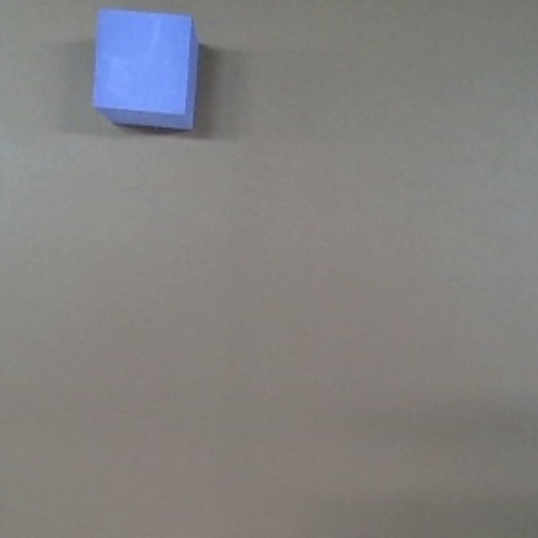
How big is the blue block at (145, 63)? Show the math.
True size: about 6.7 cm
Edges: (142, 124), (149, 12)
Size in the image = sqrt((149 - 142)^2 + (124 - 12)^2) = 112 px
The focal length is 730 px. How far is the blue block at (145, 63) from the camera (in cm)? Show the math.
Distance from the camera = focal length * true size / size in the image = 730 * 6.7 / 112 = 43.7 cm
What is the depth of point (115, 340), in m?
0.54
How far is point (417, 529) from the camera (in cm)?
56.6
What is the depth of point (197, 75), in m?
0.51
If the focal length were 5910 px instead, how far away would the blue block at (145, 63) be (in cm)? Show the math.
Distance from the camera = focal length * true size / size in the image = 5910 * 6.7 / 112 = 353.5 cm
